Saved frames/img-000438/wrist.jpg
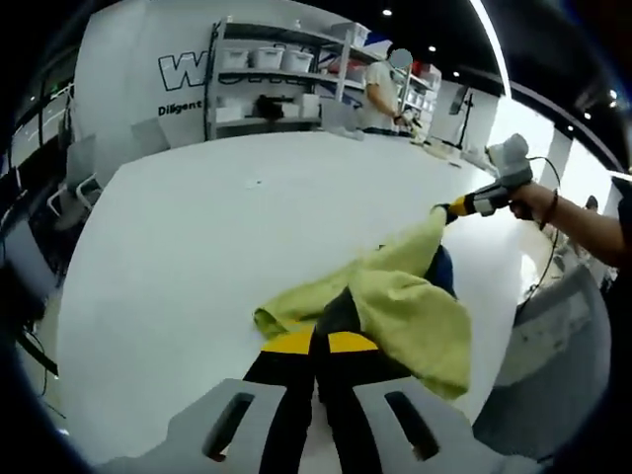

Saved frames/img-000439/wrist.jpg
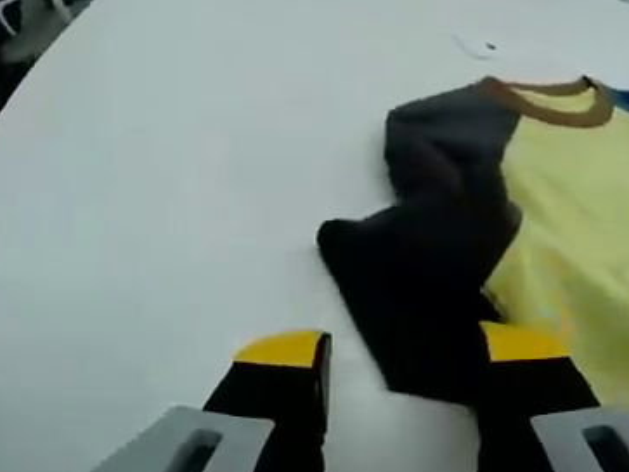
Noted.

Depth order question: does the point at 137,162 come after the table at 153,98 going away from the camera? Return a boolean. False
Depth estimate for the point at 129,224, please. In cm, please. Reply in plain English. I'd say 17.5 cm.
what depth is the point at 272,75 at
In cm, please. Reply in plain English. About 25.2 cm.
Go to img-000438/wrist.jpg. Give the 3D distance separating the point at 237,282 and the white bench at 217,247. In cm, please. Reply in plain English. About 7.9 cm.
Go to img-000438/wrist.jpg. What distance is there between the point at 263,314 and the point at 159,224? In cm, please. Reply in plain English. roughly 28.2 cm
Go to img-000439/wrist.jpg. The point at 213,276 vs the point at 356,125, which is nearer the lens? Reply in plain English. I'd say the point at 213,276.
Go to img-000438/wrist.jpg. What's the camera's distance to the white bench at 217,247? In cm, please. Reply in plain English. It's 28.6 cm away.
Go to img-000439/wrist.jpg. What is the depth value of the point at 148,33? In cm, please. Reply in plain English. Roughly 31.0 cm from the viewpoint.
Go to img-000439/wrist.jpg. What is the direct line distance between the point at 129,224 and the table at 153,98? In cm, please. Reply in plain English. Roughly 11.4 cm.
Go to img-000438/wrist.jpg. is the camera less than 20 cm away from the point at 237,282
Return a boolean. False
